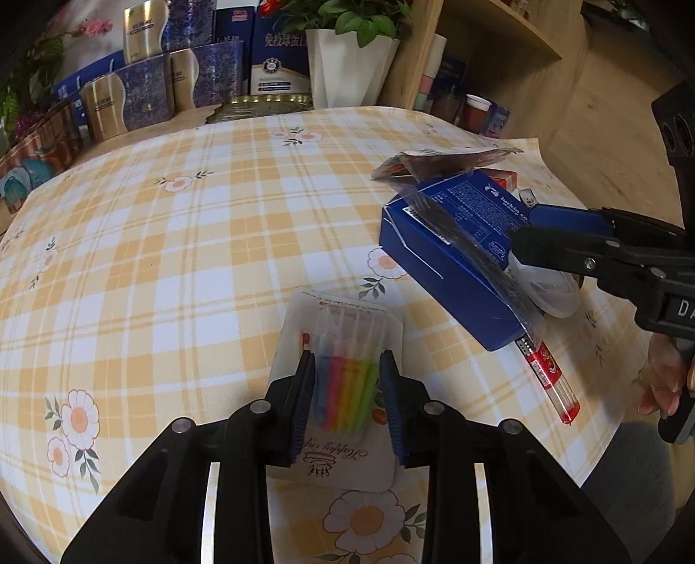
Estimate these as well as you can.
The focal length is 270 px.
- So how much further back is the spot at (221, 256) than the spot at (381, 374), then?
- ~0.058 m
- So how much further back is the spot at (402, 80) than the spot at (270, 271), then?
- ~0.224 m
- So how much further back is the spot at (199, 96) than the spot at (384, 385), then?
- ~0.324 m
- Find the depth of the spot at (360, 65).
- ~0.345 m
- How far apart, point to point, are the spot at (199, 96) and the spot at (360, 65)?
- ~0.377 m
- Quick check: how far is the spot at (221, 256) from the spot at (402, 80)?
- ~0.483 m
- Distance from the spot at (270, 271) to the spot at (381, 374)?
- ~0.100 m
